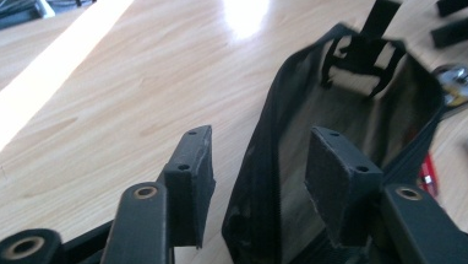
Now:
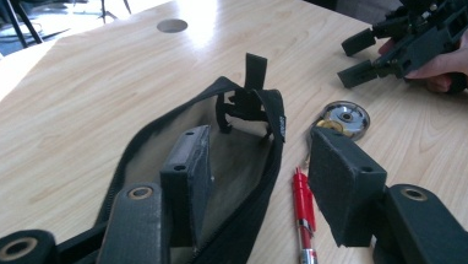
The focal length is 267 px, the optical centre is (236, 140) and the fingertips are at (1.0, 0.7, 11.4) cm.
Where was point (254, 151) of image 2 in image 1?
[358, 108]
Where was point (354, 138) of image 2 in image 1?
out of view
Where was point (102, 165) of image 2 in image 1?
[205, 107]
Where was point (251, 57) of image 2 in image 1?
[382, 1]
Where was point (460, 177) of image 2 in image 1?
out of view
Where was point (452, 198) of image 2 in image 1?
out of view
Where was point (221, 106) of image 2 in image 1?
[329, 57]
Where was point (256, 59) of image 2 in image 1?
[388, 3]
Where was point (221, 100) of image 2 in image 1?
[332, 50]
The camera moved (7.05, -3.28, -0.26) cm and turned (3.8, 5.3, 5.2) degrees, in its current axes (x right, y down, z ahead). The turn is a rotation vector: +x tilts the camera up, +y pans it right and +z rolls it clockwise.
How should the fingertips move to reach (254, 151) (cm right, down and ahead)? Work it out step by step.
Same point in image 1: (358, 108)
Lens distortion: small
Without the rotation = (358, 108) rotated by (-3.8, -5.3, -5.2) degrees = (326, 117)
Disparity in x = 326 - 254 = 72 px
Pixels from centre = 326 - 236 = 90 px
Depth = (focal length * move right - pixels from centre * move ahead) / disparity = (267 * 7.05 - 90 * (-0.26)) / 72 = (1882.35 - (-23.4)) / 72 = 1905.75 / 72 = 26.5 cm
Right of the camera = (x - centre x) * depth / focal length = (254 - 236) * 26.5 / 267 = 1.8 cm
Down from the camera = (y - centre y) * depth / focal length = (151 - 140) * 26.5 / 267 = 1.1 cm
From the fingertips = (right, down, depth) - fingertips = (1.8, 1.1, 26.5) - (1.0, 0.7, 11.4) = (0.8, 0.4, 15.1) cm
Between the fingers? no
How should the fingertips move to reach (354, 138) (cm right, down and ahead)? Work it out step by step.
Same point in image 1: out of view, so can't triangulate
Estimated depth ~ 26.7 cm
Right of the camera = (x - centre x) * depth / focal length = (354 - 236) * 26.7 / 267 = 11.8 cm
Down from the camera = (y - centre y) * depth / focal length = (138 - 140) * 26.7 / 267 = -0.2 cm
From the fingertips = (right, down, depth) - fingertips = (11.8, -0.2, 26.7) - (1.0, 0.7, 11.4) = (10.8, -0.9, 15.3) cm
Between the fingers? no
